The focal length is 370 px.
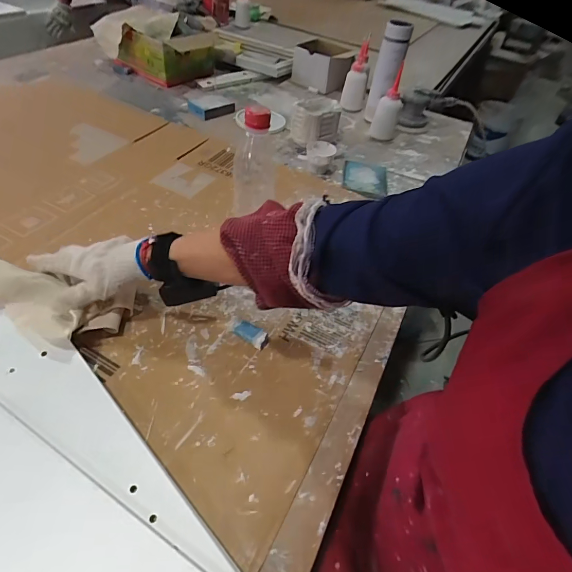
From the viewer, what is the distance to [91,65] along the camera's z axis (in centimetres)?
107.2

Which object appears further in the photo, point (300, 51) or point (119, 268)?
point (300, 51)

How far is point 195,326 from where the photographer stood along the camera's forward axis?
1.603ft

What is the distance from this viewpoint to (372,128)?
0.928 metres

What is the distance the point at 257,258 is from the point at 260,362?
16.7 centimetres

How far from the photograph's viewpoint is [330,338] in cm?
50.0

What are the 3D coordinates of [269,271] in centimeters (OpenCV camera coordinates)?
(-1.6, -1.4, 34.7)

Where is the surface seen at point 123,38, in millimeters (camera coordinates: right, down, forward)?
(-419, -638, 951)

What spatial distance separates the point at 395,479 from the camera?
366mm

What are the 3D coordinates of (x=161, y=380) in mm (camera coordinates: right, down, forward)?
(-146, 111, 432)

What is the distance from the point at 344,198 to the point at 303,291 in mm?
462

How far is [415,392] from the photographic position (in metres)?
1.368

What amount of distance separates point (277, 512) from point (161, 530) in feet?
0.349

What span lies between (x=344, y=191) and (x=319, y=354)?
39.7 centimetres

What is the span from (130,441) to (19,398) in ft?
0.406

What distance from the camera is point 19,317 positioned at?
1.423 ft

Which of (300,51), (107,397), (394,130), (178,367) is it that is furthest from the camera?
(300,51)

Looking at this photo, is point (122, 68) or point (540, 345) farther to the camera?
point (122, 68)

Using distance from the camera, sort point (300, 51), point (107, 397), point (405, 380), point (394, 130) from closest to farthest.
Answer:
point (107, 397) → point (394, 130) → point (300, 51) → point (405, 380)

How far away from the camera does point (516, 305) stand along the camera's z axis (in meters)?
0.206

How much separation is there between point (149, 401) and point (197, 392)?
0.175ft

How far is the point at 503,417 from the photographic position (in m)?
0.193
